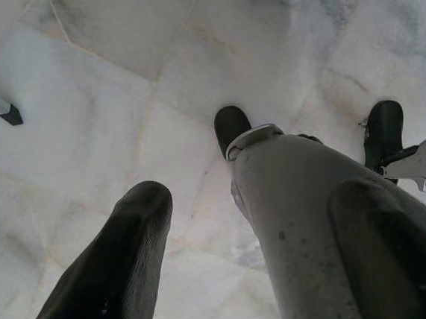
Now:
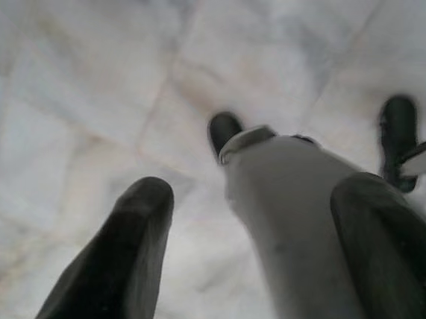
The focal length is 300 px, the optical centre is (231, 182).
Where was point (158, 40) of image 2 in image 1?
[310, 49]
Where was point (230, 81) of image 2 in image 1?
[373, 90]
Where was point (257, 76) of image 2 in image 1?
[397, 86]
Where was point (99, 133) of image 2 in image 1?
hidden
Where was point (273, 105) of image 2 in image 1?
[409, 114]
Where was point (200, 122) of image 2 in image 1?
[339, 129]
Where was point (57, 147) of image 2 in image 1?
[197, 152]
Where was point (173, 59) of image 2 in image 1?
[322, 67]
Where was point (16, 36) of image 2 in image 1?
[172, 41]
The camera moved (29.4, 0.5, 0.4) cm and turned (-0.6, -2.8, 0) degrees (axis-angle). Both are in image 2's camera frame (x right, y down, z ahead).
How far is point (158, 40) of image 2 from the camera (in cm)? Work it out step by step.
In image 1: (310, 49)
Lens distortion: small
Corrected for the turn = (310, 49) rotated by (0.6, 2.8, 0) degrees = (326, 43)
Disparity in x = 326 − 158 = 168 px
Pixels from centre = 326 − 231 = 95 px
Depth = (focal length × move right − pixels from centre × move ahead) ÷ disparity = (300 × 29.4 − 95 × 0.4) ÷ 168 = (8820 − 38) ÷ 168 = 8782 ÷ 168 = 52.3 cm
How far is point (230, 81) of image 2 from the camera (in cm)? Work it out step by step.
In image 1: (373, 90)
Lens distortion: small
Corrected for the turn = (373, 90) rotated by (0.6, 2.8, 0) degrees = (392, 84)
Disparity in x = 392 − 230 = 162 px
Pixels from centre = 392 − 231 = 161 px
Depth = (focal length × move right − pixels from centre × move ahead) ÷ disparity = (300 × 29.4 − 161 × 0.4) ÷ 162 = (8820 − 64.4) ÷ 162 = 8755.6 ÷ 162 = 54.0 cm
